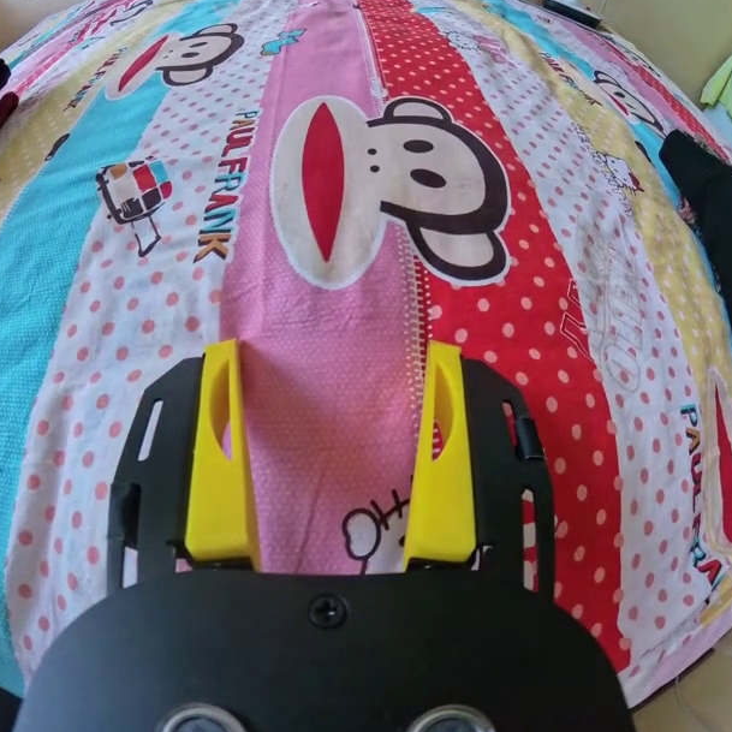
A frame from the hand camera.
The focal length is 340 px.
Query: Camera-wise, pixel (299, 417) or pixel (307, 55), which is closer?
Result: It's pixel (299, 417).
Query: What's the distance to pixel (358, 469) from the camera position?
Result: Maybe 14.7 cm.
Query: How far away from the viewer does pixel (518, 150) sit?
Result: Estimated at 25.0 cm.
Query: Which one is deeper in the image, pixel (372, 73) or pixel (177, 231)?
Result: My answer is pixel (372, 73).
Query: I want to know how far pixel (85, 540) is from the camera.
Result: Pixel (85, 540) sits about 11.8 cm away.
